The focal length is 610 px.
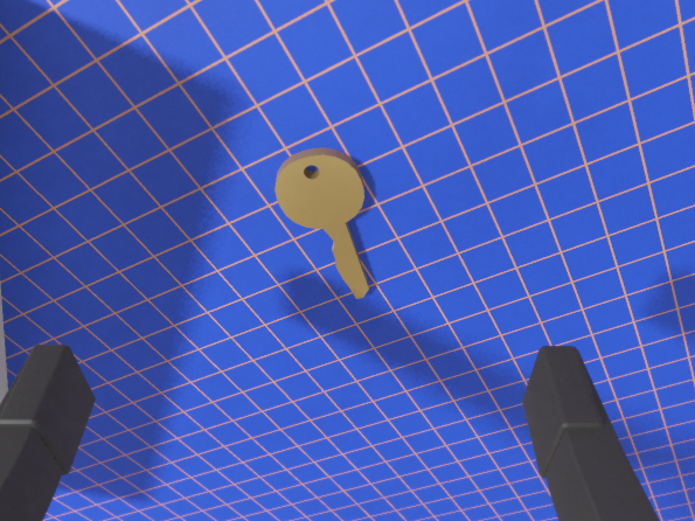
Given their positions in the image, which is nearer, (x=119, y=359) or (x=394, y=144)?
(x=394, y=144)

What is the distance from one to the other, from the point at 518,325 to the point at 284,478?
0.12 meters

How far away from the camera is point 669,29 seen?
0.433 feet

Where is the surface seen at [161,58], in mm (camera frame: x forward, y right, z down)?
(136, -41, -45)

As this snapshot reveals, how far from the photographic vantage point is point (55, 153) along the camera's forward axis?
152 millimetres

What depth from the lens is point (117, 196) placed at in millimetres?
160

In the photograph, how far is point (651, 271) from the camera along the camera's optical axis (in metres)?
0.18

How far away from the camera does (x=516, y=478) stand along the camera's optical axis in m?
0.25

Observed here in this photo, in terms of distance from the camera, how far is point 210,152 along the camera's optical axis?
15.2cm

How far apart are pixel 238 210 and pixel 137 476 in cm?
14.9

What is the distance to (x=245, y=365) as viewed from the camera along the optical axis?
206 millimetres

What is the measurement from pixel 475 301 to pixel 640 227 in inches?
1.96

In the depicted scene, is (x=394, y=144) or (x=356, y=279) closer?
(x=394, y=144)

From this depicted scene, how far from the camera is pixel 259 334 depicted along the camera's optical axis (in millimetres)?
196

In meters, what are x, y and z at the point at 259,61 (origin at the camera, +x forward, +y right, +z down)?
(0.136, -0.020, -0.044)

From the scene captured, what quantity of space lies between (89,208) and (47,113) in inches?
1.10
